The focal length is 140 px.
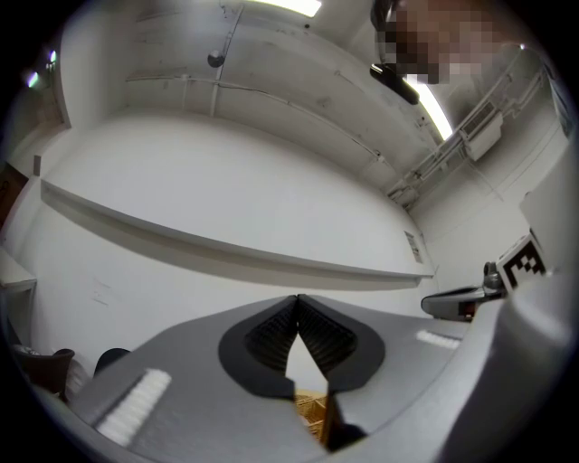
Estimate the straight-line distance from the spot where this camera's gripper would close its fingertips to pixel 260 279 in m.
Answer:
0.76

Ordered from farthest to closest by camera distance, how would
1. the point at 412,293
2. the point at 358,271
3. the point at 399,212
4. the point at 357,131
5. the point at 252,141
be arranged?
1. the point at 399,212
2. the point at 357,131
3. the point at 412,293
4. the point at 252,141
5. the point at 358,271

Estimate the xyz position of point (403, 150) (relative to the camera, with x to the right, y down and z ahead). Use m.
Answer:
(1.891, -1.355, 1.715)

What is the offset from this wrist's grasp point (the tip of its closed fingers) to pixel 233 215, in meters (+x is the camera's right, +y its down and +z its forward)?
(-0.350, -0.142, 0.657)

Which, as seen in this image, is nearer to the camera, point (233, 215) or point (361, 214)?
point (233, 215)

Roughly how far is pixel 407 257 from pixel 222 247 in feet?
6.79

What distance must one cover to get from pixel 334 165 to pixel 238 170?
142.5cm

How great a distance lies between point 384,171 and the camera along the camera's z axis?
190.7 cm

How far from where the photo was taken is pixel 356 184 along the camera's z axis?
72.26 inches

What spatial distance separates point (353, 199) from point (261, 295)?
1404mm

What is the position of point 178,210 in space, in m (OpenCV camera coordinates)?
(-0.629, -0.114, 0.629)

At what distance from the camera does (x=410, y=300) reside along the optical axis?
131.5 centimetres

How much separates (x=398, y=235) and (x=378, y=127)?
1611 millimetres

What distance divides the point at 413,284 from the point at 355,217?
148.9 cm

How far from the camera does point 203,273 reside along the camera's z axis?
0.68 meters

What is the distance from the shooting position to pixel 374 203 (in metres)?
1.79

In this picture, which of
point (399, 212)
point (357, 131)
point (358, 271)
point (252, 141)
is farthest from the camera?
point (399, 212)

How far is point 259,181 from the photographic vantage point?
1007mm

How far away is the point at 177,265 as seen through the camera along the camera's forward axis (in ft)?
2.06

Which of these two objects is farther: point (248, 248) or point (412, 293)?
point (412, 293)

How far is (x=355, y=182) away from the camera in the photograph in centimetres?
187.1

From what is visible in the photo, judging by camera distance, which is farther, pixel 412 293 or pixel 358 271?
pixel 412 293

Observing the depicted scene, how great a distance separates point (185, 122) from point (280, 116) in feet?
3.61

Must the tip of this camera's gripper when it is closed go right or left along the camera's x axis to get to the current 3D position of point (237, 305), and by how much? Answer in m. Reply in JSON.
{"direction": "left", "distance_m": 0.308}

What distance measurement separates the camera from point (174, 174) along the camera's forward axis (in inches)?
28.15

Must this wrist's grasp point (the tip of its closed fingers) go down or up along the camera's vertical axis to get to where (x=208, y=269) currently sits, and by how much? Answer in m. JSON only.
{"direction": "down", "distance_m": 0.169}

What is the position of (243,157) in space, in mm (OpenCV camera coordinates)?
(-423, -645, 1085)
